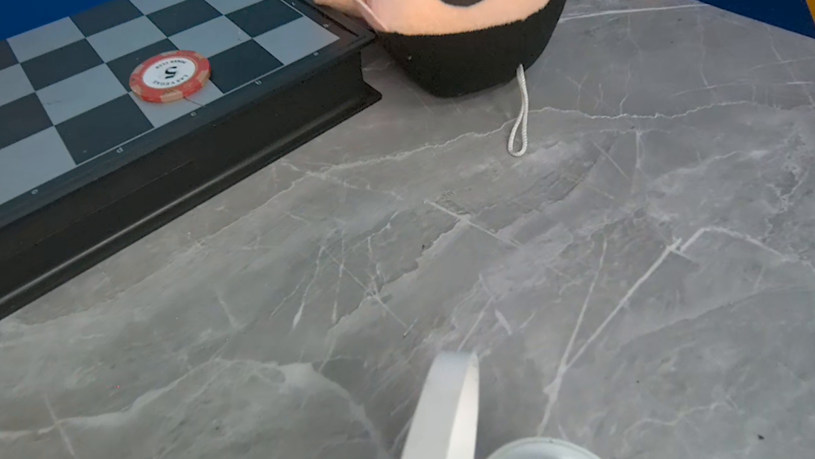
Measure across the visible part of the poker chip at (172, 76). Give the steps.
Real span ≈ 4.0 cm
Opposite edges: (130, 89), (209, 65)
Span in the image = √((209 - 130)² + (89 - 65)²) = 83 px
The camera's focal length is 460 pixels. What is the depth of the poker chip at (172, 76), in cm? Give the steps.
Distance = focal length · real span / span in the image = 460 · 4.0 / 83 = 22.2 cm
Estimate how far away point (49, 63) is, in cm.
25.8
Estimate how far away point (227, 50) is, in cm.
25.8
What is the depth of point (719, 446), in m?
0.159
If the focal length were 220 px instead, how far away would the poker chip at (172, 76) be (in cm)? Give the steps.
Distance = focal length · real span / span in the image = 220 · 4.0 / 83 = 10.6 cm
